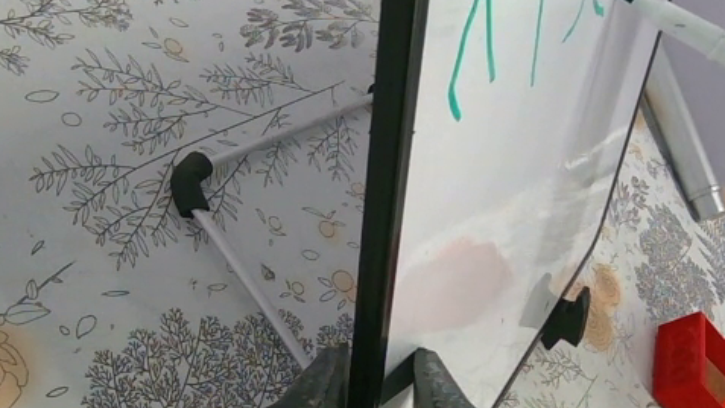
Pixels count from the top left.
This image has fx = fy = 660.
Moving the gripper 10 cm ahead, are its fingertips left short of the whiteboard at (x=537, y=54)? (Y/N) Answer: N
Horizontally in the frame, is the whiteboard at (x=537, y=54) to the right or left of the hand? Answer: right
